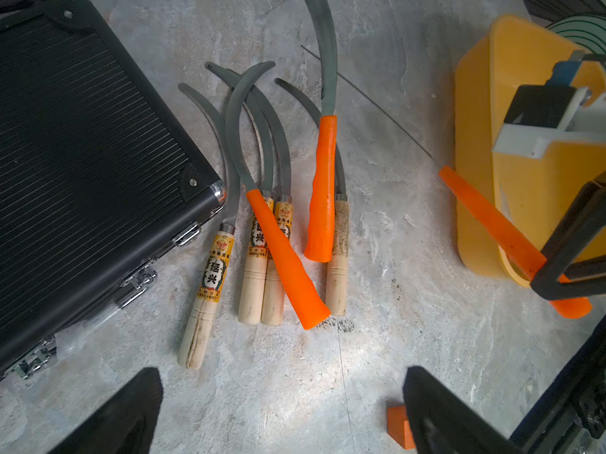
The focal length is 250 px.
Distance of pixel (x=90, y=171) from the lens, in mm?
189mm
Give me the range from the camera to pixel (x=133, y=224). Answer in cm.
19.4cm
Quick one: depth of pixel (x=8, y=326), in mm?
159mm
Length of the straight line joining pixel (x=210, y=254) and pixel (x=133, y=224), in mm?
78mm
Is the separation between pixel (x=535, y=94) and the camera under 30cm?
yes
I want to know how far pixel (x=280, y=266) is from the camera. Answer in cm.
25.4cm
